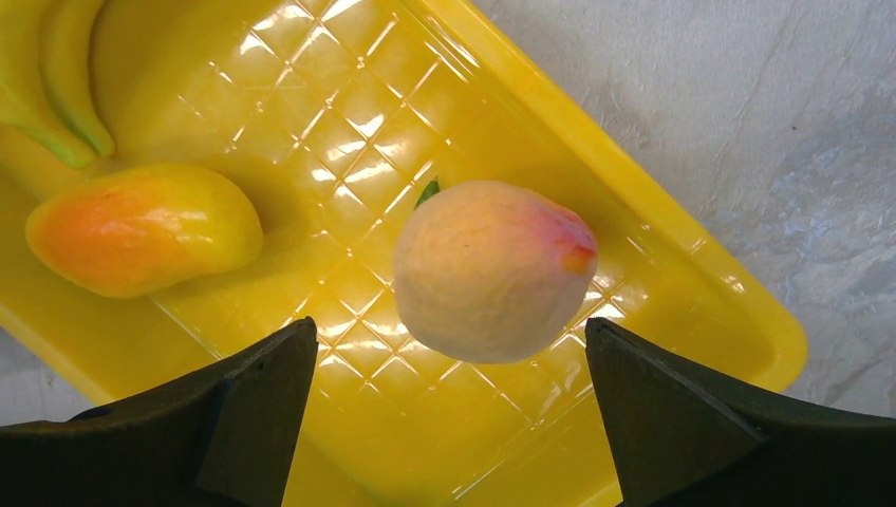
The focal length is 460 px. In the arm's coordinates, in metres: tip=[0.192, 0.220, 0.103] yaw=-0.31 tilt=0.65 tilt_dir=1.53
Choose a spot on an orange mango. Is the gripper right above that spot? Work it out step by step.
Orange mango: pixel (143, 226)
Where the gripper would land: (459, 325)
Offset right in the picture ≈ -0.145 m
Offset up in the picture ≈ 0.031 m
Picture right, in the arm's axes = (cos(yaw), sin(yaw)) = (cos(-0.31), sin(-0.31)) = (0.952, -0.305)
Picture up, in the arm's axes = (-sin(yaw), cos(yaw)) = (0.305, 0.952)
Move = offset right * picture right + offset up * picture up = -0.145 * (0.952, -0.305) + 0.031 * (0.305, 0.952) = (-0.129, 0.074) m
Goal = tip + move = (0.192, 0.220) + (-0.129, 0.074) = (0.063, 0.294) m
Length of the move = sqrt((-0.129)^2 + 0.074^2) = 0.149 m
Lined up (within 0.02 m)? 0.149 >= 0.02, so no
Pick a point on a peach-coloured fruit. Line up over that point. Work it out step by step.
Peach-coloured fruit: pixel (495, 269)
Where the gripper would land: (459, 325)
Offset right in the picture ≈ 0.012 m
Offset up in the picture ≈ 0.022 m
Picture right, in the arm's axes = (cos(yaw), sin(yaw)) = (cos(-0.31), sin(-0.31)) = (0.952, -0.305)
Picture up, in the arm's axes = (-sin(yaw), cos(yaw)) = (0.305, 0.952)
Move = offset right * picture right + offset up * picture up = 0.012 * (0.952, -0.305) + 0.022 * (0.305, 0.952) = (0.018, 0.017) m
Goal = tip + move = (0.192, 0.220) + (0.018, 0.017) = (0.210, 0.237) m
Length of the move = sqrt(0.018^2 + 0.017^2) = 0.025 m
Lined up before the move (within 0.02 m)? 0.025 >= 0.02, so no
